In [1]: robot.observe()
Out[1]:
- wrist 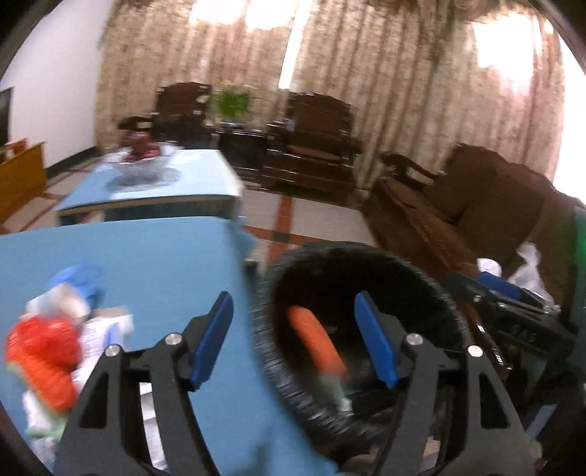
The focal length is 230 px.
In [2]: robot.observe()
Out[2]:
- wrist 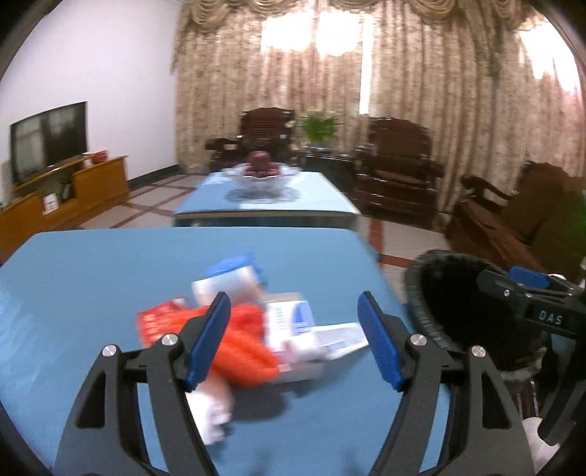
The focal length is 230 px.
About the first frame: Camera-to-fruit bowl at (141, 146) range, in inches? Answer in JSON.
{"value_in": 19.6}
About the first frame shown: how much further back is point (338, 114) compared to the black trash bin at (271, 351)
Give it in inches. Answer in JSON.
{"value_in": 75.4}
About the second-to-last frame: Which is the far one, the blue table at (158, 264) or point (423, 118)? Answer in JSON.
{"value": "point (423, 118)"}
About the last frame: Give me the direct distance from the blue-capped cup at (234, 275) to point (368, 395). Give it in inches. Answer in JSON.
{"value_in": 8.3}
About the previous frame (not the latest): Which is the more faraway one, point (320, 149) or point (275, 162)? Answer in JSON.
{"value": "point (320, 149)"}
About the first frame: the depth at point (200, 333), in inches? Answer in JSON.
{"value_in": 3.0}
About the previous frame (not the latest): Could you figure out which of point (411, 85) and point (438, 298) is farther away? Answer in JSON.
{"value": "point (411, 85)"}
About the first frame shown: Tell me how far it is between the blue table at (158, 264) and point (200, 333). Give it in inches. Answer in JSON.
{"value_in": 11.2}
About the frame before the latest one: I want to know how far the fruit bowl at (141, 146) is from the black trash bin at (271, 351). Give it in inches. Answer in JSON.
{"value_in": 25.2}
